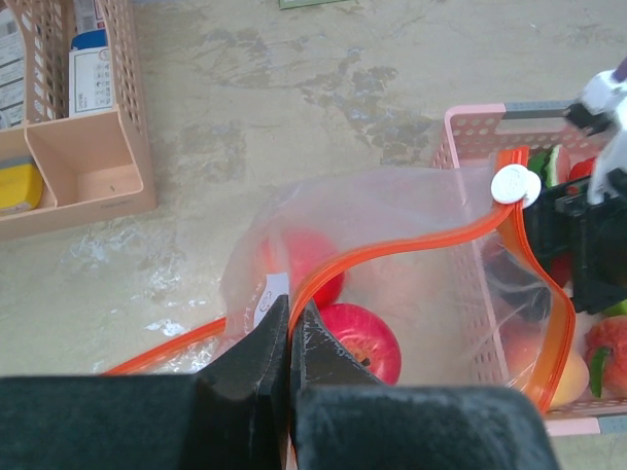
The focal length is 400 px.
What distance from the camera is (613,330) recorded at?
1.156 ft

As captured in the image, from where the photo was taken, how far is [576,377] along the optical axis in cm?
30.8

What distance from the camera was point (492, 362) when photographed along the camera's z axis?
12.77 inches

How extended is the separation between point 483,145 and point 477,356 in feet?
0.740

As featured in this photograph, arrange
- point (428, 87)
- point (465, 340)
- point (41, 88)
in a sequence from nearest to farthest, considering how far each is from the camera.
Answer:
point (465, 340)
point (41, 88)
point (428, 87)

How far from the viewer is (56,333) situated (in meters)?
0.381

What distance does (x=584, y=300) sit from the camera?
10.80 inches

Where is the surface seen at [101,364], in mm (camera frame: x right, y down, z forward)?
(-198, 121, 373)

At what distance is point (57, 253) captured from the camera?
1.343ft

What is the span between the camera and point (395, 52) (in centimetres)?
52.0

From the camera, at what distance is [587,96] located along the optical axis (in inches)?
9.89

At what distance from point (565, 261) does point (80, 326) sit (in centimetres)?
42.3

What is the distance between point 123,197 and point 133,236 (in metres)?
0.045

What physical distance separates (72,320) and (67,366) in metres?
0.043

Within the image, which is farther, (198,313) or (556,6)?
(556,6)

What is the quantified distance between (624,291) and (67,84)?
572 millimetres

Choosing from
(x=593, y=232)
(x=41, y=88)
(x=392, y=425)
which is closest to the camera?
(x=392, y=425)

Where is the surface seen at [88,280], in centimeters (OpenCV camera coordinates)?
(-22.6, 4.5, 40.1)

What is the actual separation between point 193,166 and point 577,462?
0.479m

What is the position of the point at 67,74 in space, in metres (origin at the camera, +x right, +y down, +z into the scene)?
(-0.284, -0.185, 0.459)

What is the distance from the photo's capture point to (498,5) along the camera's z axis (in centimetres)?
55.8

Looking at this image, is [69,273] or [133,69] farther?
[133,69]

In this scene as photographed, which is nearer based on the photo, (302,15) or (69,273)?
(69,273)
